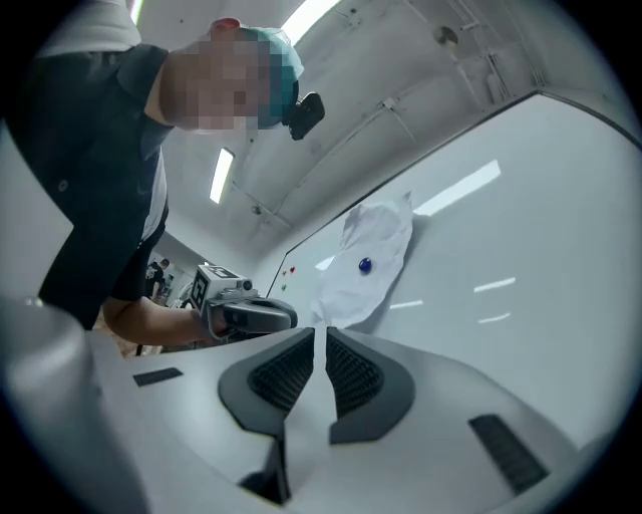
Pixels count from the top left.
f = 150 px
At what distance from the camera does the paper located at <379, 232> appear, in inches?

12.1 in.

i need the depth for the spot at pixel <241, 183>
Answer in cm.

222.9 cm.

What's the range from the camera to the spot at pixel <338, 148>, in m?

1.341 m.

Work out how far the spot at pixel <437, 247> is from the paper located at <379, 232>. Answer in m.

0.129 m.

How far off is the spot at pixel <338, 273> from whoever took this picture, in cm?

34.3 cm.

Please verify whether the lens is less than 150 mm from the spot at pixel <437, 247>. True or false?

False.

